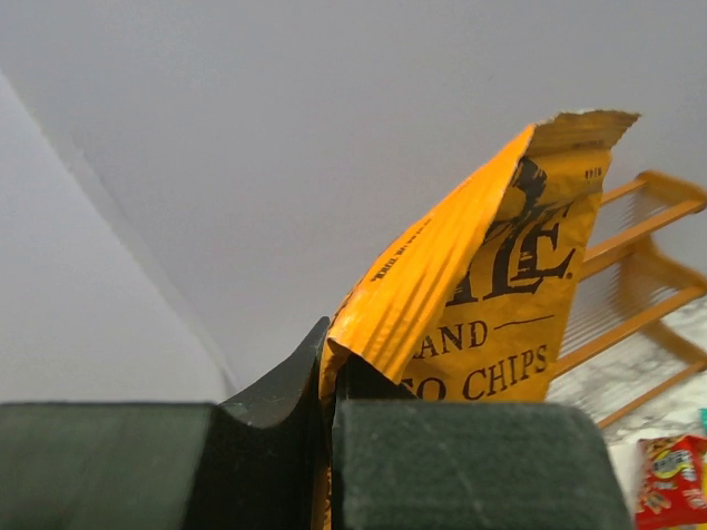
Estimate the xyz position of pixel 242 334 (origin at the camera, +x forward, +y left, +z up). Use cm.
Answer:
(79.9, 20.4, -12.7)

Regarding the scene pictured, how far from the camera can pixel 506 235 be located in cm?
13.4

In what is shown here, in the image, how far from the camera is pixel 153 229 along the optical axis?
0.645 m

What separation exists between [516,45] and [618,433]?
1.930ft

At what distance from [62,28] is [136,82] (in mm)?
83

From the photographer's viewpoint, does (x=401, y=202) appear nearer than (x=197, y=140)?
No

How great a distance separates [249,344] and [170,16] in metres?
0.539

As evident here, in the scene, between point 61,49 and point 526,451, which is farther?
point 61,49

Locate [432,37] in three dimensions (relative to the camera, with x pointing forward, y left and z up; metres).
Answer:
(0.542, -0.098, 0.283)

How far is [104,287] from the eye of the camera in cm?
65.5

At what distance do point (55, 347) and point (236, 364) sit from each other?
314 mm

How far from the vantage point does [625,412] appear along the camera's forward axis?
0.659 meters

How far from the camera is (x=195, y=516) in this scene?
0.096 feet

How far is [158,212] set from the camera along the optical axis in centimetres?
62.9

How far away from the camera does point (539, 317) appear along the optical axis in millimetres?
152

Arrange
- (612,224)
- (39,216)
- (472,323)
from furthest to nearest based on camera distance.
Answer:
(612,224) > (39,216) > (472,323)

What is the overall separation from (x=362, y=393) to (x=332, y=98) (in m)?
0.544

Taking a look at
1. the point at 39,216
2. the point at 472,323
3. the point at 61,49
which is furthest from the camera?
the point at 39,216

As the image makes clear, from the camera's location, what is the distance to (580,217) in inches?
5.66

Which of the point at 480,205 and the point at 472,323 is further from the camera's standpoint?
the point at 472,323

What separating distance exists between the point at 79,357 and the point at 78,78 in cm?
36.8

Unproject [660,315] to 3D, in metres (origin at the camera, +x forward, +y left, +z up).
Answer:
(0.626, -0.449, -0.074)

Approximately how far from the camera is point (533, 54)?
567mm
